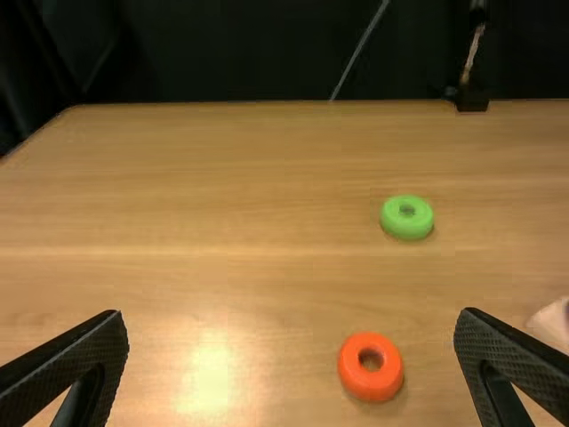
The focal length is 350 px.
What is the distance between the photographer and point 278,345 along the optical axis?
255 millimetres

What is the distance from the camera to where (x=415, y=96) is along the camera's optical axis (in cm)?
66.0

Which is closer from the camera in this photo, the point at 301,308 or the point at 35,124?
the point at 301,308

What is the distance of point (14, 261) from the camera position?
327 millimetres

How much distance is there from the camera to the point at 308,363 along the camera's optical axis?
0.244 m

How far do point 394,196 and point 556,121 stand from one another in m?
0.343

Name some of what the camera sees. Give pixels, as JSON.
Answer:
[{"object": "orange ring", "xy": [382, 383]}]

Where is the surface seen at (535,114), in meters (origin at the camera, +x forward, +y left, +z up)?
(0.547, -0.395, 0.155)

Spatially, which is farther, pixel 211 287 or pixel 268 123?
pixel 268 123

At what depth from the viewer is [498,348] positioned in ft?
0.220

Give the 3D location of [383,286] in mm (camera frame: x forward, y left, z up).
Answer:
(295, -82, -63)

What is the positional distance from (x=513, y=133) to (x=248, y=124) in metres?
0.390

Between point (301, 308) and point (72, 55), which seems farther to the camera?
point (72, 55)

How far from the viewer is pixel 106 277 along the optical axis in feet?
1.015

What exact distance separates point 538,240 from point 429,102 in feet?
1.094

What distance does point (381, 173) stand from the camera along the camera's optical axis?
1.402ft

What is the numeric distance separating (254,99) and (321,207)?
0.365m

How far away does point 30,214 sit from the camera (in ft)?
1.250
